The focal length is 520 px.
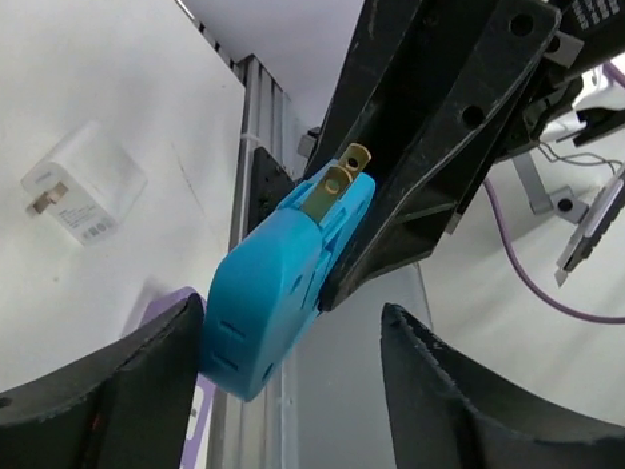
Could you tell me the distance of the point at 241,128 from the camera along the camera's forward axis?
610 millimetres

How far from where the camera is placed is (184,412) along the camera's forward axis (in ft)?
0.417

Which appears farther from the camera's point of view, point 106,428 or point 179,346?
point 179,346

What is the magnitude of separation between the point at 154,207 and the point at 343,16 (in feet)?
1.373

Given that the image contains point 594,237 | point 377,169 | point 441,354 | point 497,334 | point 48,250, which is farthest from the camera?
point 497,334

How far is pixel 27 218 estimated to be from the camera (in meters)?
0.289

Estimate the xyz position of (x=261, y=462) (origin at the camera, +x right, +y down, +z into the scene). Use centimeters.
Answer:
(-3.8, 16.7, 37.6)

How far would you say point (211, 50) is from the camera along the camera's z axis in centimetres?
61.2

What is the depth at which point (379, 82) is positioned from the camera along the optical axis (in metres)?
0.180

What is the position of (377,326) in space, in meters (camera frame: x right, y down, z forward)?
(0.089, 0.126, 0.712)

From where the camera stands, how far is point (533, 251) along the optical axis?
3.762 ft

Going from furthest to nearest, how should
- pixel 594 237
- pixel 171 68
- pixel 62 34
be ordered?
1. pixel 594 237
2. pixel 171 68
3. pixel 62 34

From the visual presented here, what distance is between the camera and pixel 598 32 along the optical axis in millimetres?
238

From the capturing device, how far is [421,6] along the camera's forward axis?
0.182m

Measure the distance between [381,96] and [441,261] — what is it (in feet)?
3.284

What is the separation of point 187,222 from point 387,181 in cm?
28.3

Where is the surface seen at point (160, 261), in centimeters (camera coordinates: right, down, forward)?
(-10.9, 1.9, 37.6)

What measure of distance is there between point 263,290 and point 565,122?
46.4cm

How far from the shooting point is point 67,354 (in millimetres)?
276

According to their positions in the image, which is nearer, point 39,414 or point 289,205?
point 39,414

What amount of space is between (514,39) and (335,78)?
23.53 inches

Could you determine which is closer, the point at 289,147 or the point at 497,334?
the point at 289,147
